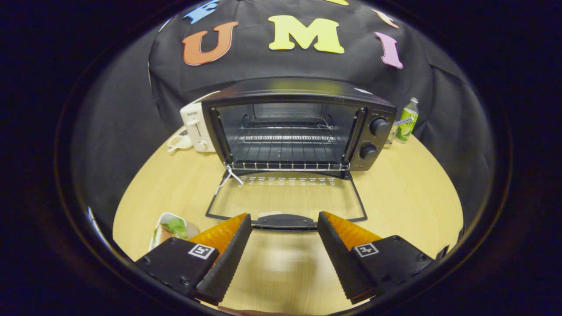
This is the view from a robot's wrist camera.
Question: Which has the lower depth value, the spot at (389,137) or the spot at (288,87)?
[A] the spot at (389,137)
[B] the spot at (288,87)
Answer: B

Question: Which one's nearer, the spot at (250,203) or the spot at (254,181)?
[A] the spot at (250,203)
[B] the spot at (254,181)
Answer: A

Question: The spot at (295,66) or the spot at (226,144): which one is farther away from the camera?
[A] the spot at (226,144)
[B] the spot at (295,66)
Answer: B

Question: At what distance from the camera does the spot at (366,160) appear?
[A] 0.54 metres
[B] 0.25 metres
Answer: B

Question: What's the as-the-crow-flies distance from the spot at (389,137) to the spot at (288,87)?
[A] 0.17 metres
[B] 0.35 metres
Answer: B

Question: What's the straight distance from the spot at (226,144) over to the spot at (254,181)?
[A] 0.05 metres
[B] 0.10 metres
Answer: B

